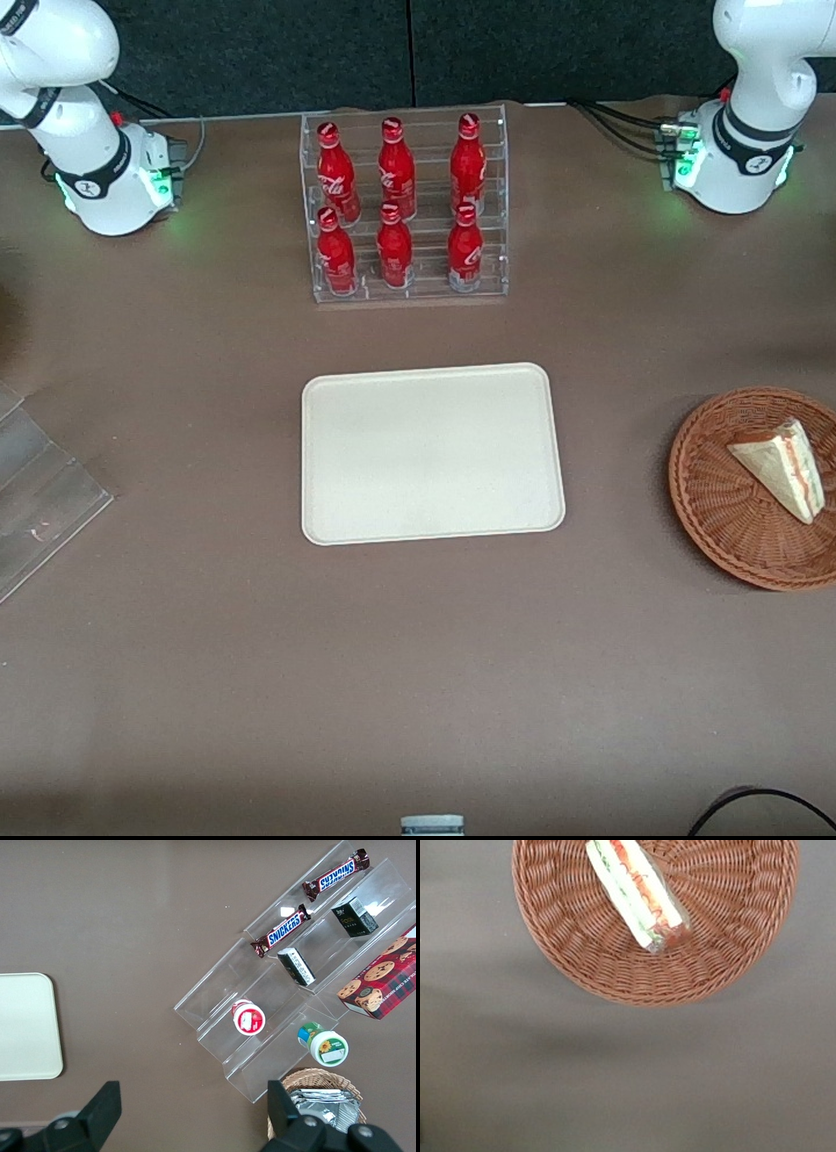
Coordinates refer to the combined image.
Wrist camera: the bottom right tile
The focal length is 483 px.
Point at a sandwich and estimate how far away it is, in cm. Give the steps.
Pixel: (634, 886)
Edges: (610, 900), (658, 869)
Apparent size = √((658 - 610)² + (900 - 869)²) = 57 px
Physical size ≈ 5.5 cm
Distance from the camera = focal length · physical size / apparent size = 483 · 5.5 / 57 = 46.6 cm
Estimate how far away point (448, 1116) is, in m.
0.672
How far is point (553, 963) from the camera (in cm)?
53.7
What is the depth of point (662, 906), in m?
0.451
